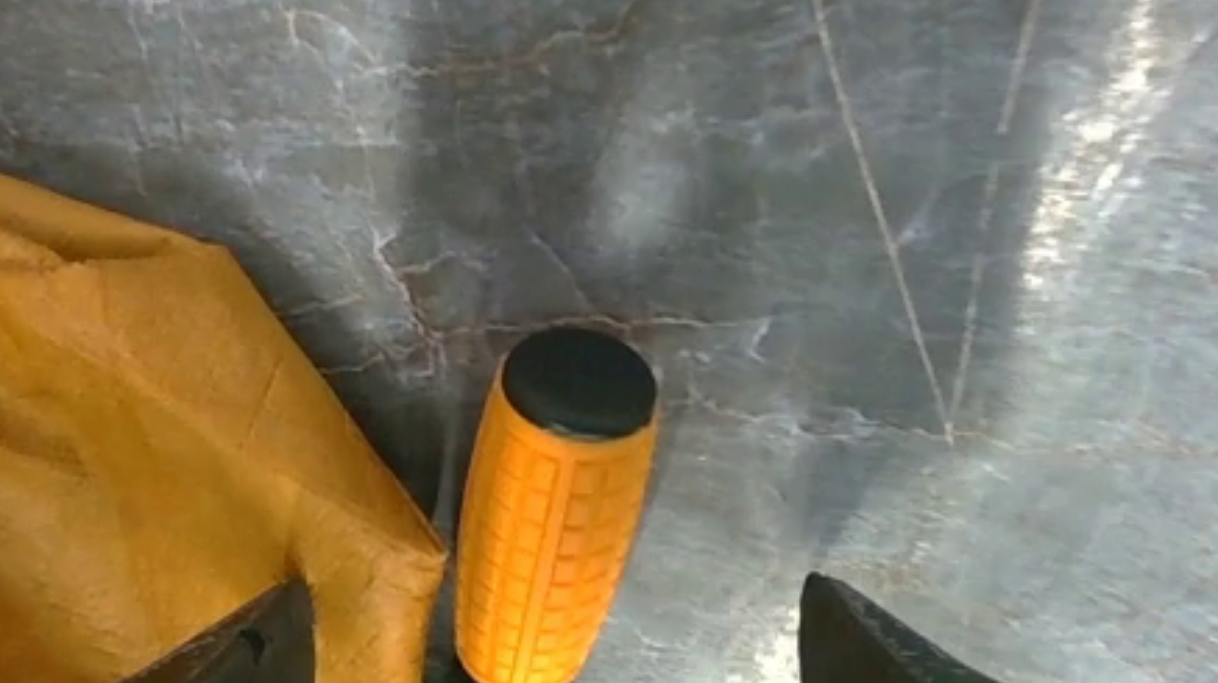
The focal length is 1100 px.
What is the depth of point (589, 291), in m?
0.137
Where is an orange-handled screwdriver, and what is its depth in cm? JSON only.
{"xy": [567, 433], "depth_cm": 12.5}
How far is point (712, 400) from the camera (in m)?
0.143
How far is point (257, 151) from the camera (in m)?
0.134
